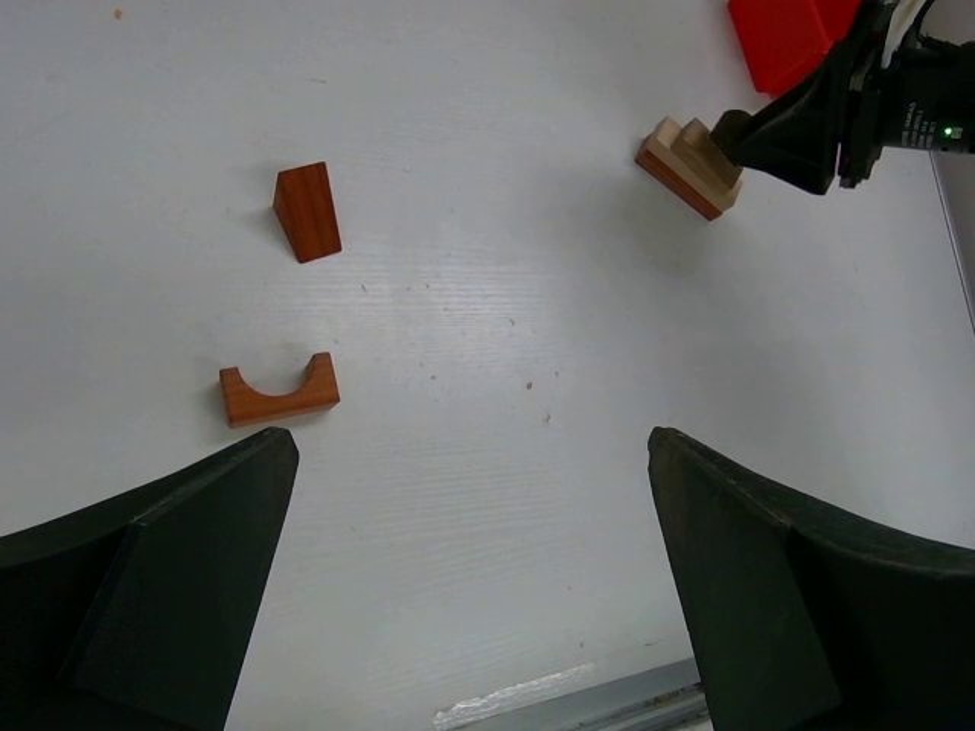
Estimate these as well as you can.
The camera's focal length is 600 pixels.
fingertip-to-brown block near (302, 194) distance: 10.0 in.
